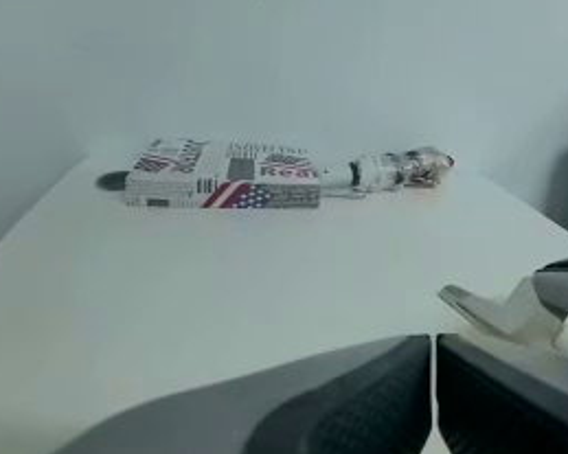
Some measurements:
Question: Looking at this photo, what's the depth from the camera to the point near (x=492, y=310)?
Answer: about 283mm

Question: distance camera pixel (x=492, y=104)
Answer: about 582mm

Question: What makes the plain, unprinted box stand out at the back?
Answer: It isn't plain; it's covered in print.

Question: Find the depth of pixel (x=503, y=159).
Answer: about 658mm

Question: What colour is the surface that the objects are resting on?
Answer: White

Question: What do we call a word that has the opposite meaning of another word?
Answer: A word with the opposite meaning is called an antonym.

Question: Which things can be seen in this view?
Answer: There is a printed box, a shiny crinkled item with a pale shaft, a dark rounded tip beside the box, and dark gripper fingers with a pale piece at the right.

